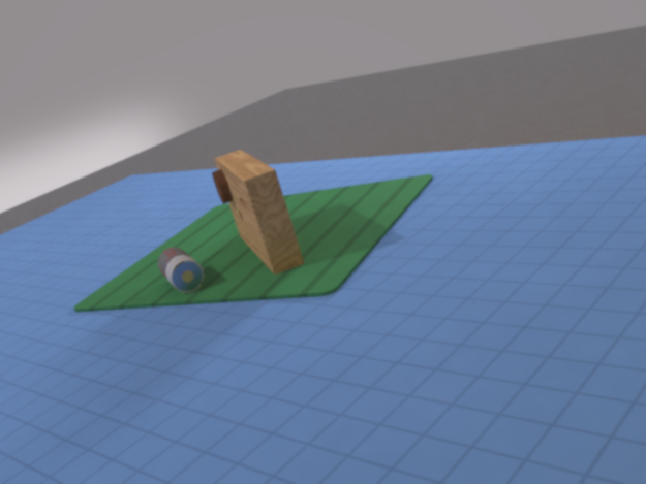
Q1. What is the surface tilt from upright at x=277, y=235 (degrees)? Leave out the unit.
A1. 0

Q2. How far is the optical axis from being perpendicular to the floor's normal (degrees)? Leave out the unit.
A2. 18

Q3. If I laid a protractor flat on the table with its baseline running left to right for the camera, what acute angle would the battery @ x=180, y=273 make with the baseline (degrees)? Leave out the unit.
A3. 66

